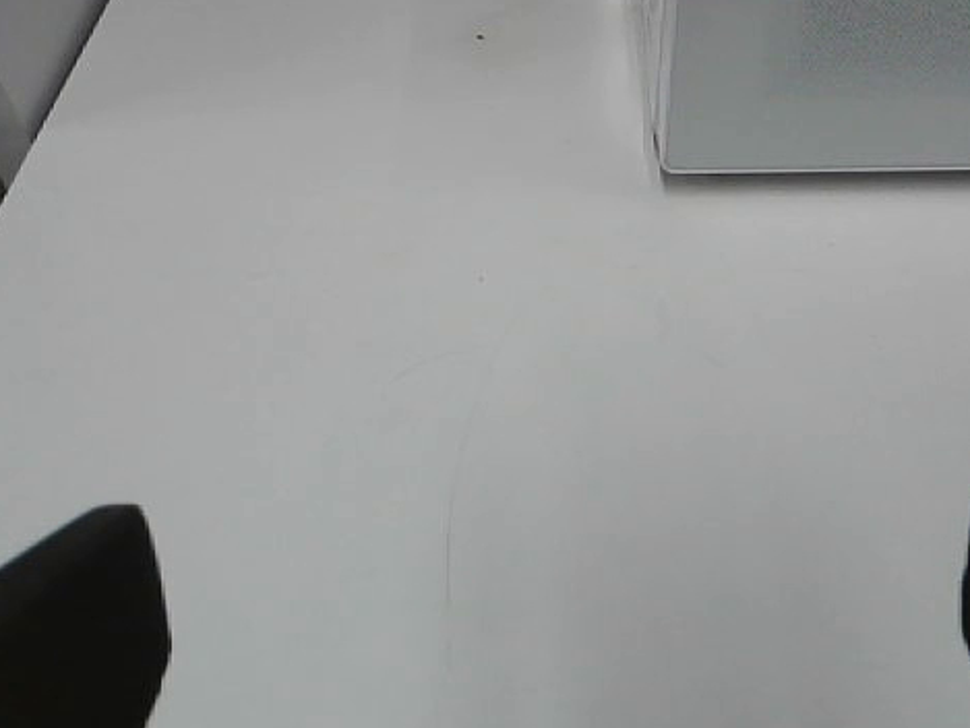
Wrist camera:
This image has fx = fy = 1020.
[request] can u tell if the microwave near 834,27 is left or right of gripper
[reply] Hmm, right.
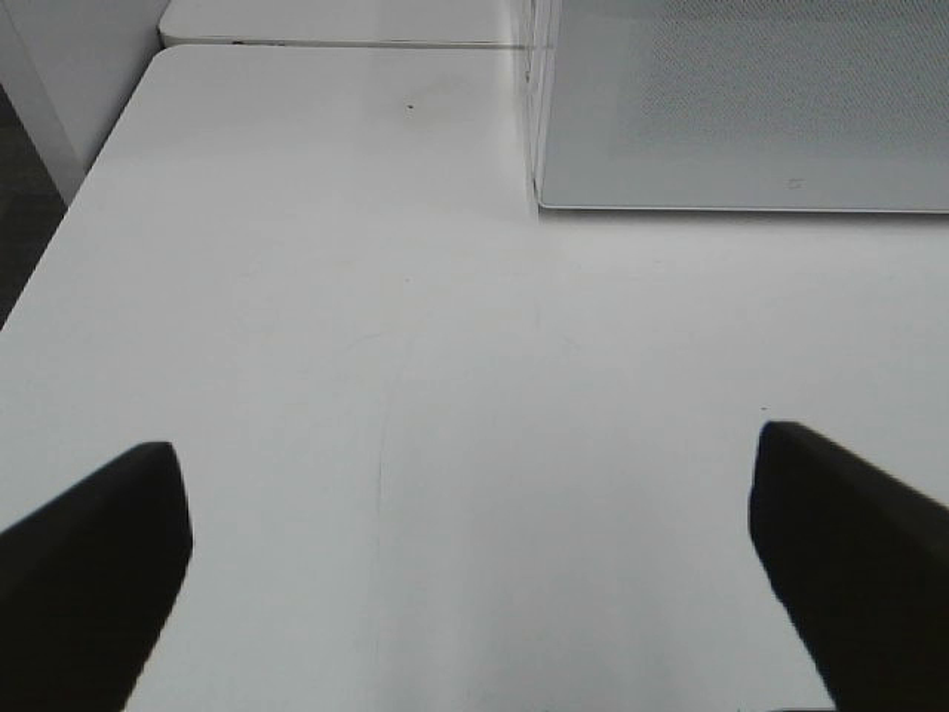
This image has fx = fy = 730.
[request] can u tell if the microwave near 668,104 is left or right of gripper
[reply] Hmm, right.
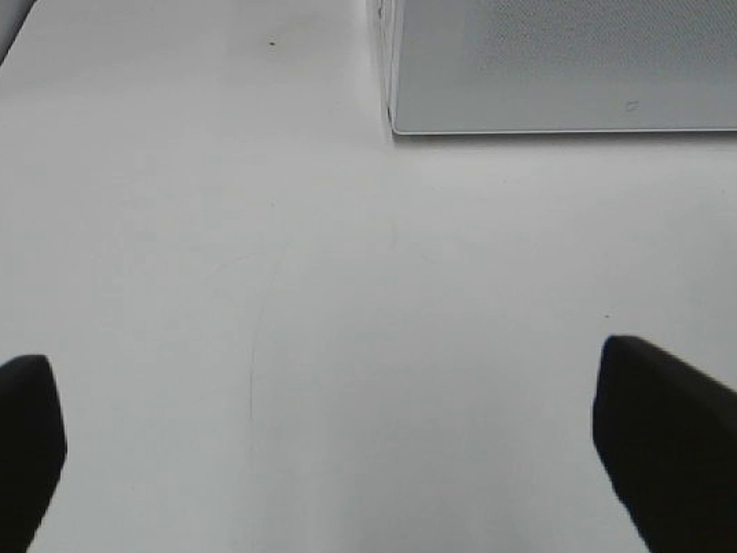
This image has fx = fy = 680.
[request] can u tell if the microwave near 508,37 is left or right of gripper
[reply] Hmm, right.
